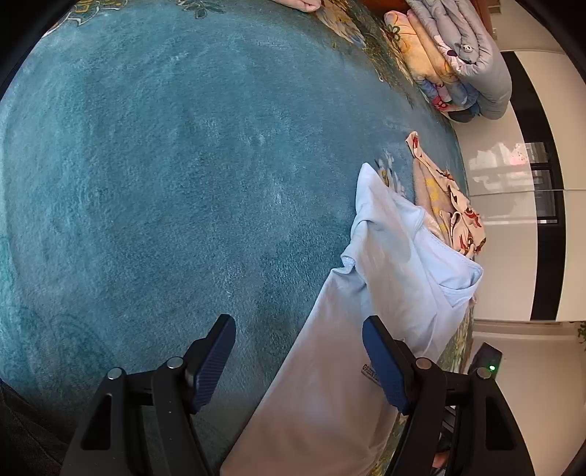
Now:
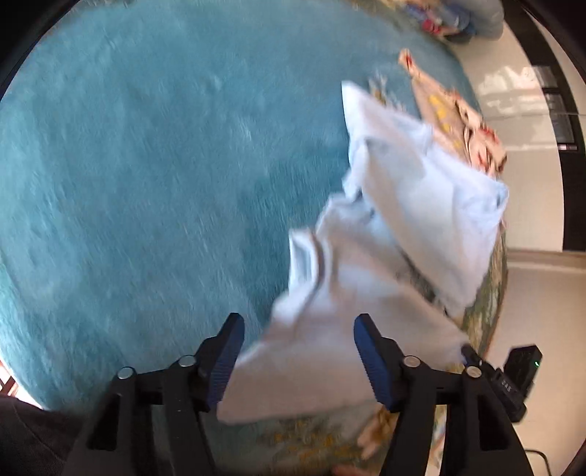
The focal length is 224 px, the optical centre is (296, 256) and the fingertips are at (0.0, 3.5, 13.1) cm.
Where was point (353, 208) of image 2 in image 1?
[348, 279]
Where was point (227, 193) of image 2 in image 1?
[253, 248]
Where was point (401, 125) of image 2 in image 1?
[398, 207]
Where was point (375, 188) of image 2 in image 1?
[367, 263]
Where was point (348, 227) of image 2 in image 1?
[342, 297]
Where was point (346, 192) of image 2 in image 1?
[344, 264]
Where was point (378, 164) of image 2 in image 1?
[373, 242]
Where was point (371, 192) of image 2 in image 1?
[364, 266]
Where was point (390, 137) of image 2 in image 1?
[388, 218]
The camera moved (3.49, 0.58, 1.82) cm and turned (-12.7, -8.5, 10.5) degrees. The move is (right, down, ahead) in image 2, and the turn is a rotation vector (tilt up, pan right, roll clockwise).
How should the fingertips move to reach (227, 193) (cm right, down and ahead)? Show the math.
Match in image 1: (253, 248)
Lens distortion: small
Without the rotation = (253, 248) rotated by (12.7, 8.5, -10.5) degrees = (281, 203)
Shift in x = 281 - 227 = 54 px
Pixels from centre = 281 - 296 = -15 px
Depth = (focal length × move right - pixels from centre × move ahead) / shift = (224 × 3.49 - (-15) × 1.82) / 54 = (781.76 - (-27.3)) / 54 = 809.06 / 54 = 15.0 cm
Right of the camera ≈ -4.9 cm
Down from the camera ≈ -4.5 cm
From the fingertips = (right, down, depth) - fingertips = (-4.9, -4.5, 15.0) - (0.0, 3.5, 13.1) = (-4.9, -8.0, 1.9) cm
If I closed now, would that point be between the fingertips? no
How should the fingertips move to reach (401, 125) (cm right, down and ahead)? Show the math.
Match in image 1: (398, 207)
Lens distortion: too large to triangulate
Depth ≈ 22.5 cm
Right of the camera ≈ 13.4 cm
Down from the camera ≈ -16.6 cm
From the fingertips = (right, down, depth) - fingertips = (13.4, -16.6, 22.5) - (0.0, 3.5, 13.1) = (13.4, -20.1, 9.4) cm
If I closed now, would that point be between the fingertips? no
